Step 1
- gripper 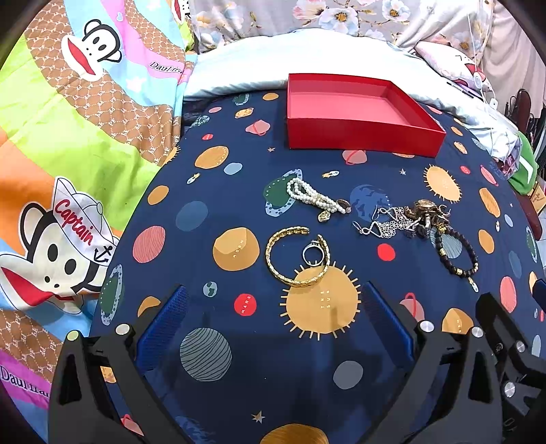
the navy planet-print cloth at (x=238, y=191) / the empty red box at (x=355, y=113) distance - 27.4 cm
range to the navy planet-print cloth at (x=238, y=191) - 24.4 cm
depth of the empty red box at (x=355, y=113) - 33.7 cm
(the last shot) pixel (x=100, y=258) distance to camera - 23.6 cm
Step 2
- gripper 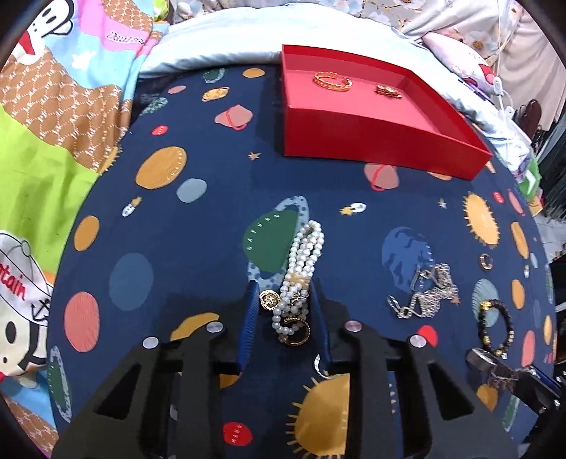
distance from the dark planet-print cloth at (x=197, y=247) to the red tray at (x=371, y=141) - 15.9 cm
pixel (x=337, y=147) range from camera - 17.1 cm
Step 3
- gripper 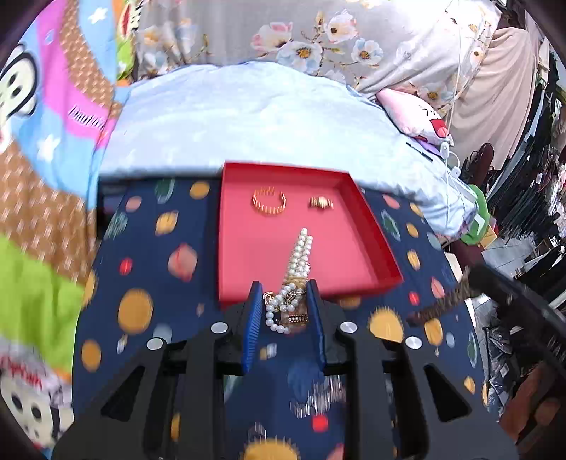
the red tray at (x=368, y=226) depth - 34.9 cm
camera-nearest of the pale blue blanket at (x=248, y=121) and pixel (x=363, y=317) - pixel (x=363, y=317)
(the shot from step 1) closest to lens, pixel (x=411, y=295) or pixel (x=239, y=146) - pixel (x=411, y=295)
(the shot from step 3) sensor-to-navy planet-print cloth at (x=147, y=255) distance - 26.5 cm
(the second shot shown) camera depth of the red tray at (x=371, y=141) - 16.2 cm
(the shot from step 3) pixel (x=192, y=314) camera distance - 23.2 cm
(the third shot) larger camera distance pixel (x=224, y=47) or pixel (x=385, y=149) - pixel (x=224, y=47)
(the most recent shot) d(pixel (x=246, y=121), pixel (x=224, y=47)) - 65.6 cm
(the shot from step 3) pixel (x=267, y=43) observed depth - 74.4 cm
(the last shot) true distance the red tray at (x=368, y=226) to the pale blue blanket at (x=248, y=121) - 38.1 cm
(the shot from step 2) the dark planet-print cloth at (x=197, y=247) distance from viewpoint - 13.8 cm
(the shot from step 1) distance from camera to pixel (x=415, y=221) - 18.8 cm
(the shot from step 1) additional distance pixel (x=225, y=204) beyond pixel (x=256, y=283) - 5.6 cm
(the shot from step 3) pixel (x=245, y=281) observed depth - 27.4 cm
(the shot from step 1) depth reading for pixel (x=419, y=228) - 18.3 cm
